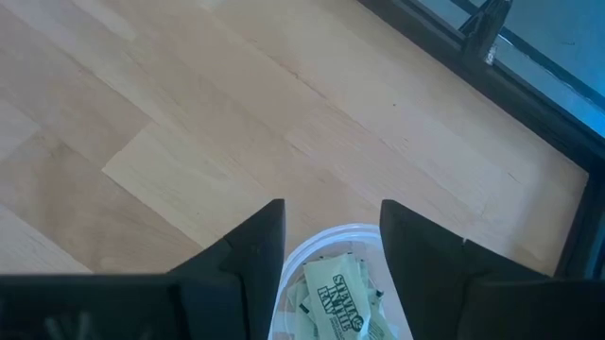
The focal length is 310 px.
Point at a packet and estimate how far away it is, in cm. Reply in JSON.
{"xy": [333, 275], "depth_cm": 18.8}
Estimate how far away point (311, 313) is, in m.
0.182
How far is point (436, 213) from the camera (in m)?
0.237
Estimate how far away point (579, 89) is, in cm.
28.3
